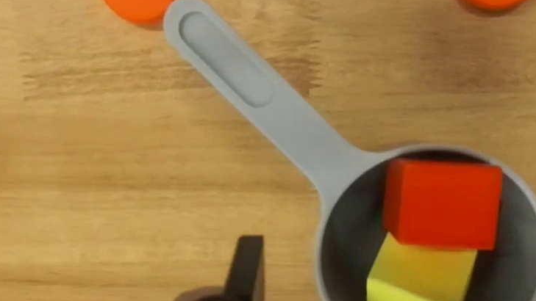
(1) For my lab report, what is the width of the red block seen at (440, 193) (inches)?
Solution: 1.6
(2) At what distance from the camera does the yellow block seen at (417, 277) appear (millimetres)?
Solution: 196
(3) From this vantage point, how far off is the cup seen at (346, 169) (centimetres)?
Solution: 18.9
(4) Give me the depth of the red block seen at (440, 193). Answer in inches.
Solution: 7.4
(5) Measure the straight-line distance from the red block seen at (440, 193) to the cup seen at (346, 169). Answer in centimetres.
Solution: 3.4
